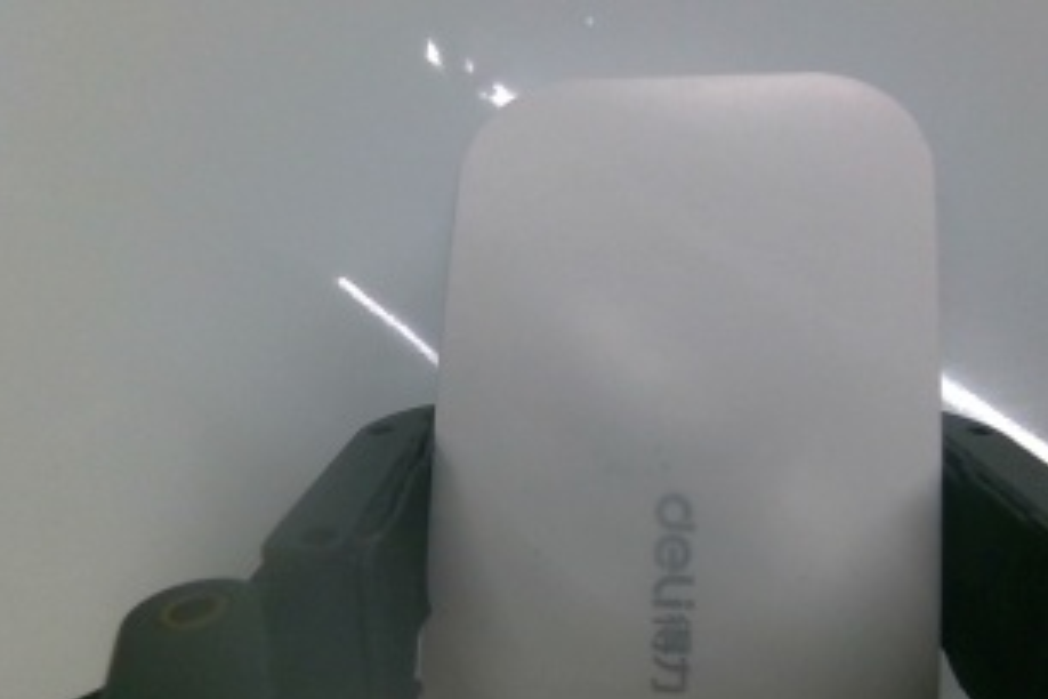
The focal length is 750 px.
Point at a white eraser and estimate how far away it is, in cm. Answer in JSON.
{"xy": [679, 645], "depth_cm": 8.3}
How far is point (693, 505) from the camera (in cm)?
8.5
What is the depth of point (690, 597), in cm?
8.4
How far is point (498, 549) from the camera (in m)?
0.09
